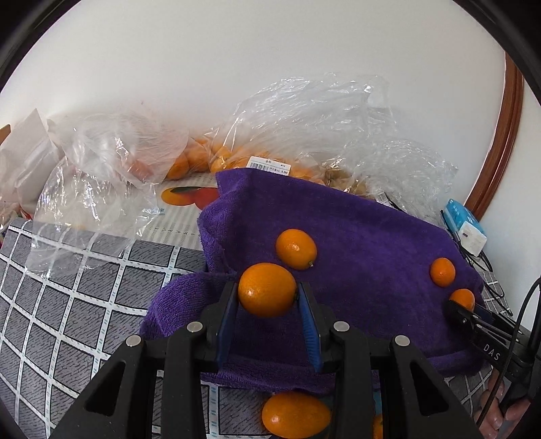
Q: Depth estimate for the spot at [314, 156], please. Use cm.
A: About 29.6 cm.
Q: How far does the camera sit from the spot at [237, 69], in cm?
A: About 25.3 cm.
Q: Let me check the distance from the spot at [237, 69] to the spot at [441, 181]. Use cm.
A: About 40.6 cm.
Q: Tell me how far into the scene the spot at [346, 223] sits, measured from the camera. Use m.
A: About 0.242 m.
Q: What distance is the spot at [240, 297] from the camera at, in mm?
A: About 104 mm.
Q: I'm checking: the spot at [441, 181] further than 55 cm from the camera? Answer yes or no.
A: No.
